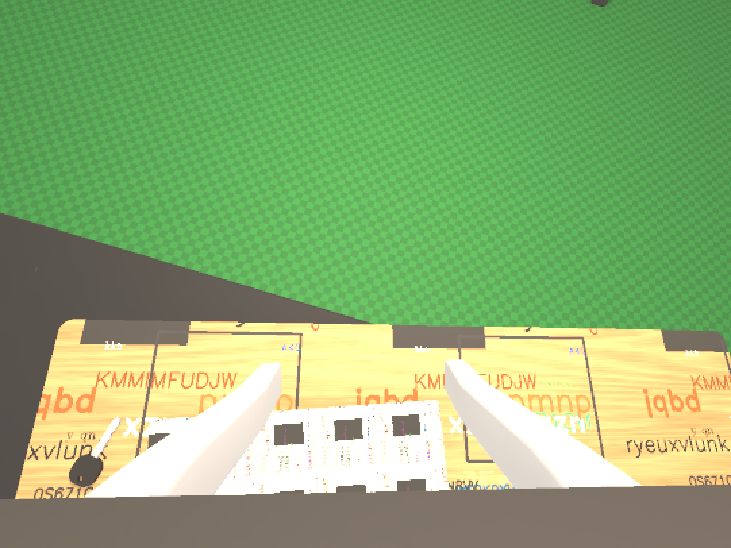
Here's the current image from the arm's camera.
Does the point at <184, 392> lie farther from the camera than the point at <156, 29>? no
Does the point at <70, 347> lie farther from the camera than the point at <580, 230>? no
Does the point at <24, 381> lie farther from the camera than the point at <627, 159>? no
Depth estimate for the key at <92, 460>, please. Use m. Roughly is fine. around 0.28 m
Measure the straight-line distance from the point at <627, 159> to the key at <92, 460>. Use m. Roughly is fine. around 1.64 m
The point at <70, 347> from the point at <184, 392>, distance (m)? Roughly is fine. around 0.11 m
